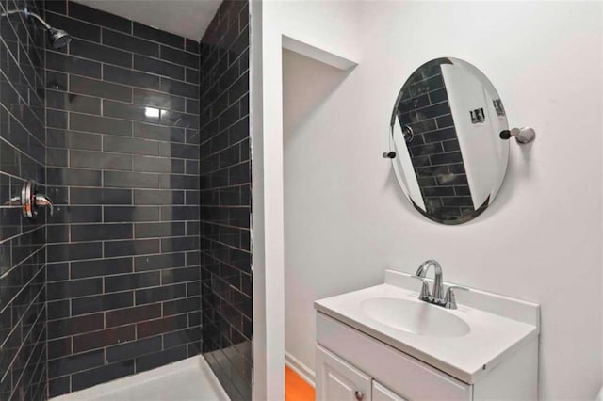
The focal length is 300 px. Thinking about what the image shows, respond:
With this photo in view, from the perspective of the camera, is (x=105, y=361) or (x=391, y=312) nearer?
(x=391, y=312)

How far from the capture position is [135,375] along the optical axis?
202cm

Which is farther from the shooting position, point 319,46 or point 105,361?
point 105,361

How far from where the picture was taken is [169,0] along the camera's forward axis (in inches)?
73.5

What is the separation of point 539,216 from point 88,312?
248 cm

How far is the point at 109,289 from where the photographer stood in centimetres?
198

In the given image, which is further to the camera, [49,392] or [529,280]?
[49,392]

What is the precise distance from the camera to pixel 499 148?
1.12 metres

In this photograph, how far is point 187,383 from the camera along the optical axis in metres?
2.02

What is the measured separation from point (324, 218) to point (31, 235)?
1.57m

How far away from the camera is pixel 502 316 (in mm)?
1099

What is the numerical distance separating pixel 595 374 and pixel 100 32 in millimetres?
2975

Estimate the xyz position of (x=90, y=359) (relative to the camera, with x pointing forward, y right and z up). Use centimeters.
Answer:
(191, -136, -103)

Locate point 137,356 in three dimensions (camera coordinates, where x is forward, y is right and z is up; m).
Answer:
(2.04, -1.14, -1.08)

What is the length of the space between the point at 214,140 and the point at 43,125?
98 centimetres

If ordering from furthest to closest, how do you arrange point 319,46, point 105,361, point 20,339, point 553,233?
point 105,361 → point 319,46 → point 20,339 → point 553,233

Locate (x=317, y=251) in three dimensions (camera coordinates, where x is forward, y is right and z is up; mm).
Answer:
(2076, 109, -361)

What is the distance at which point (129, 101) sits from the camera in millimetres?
2043

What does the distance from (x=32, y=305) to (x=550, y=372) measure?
2.20 meters

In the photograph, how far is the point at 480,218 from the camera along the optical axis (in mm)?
1197

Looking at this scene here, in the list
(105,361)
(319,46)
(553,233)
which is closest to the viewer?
(553,233)

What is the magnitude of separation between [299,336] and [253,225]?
3.73ft

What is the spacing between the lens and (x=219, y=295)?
1933 millimetres
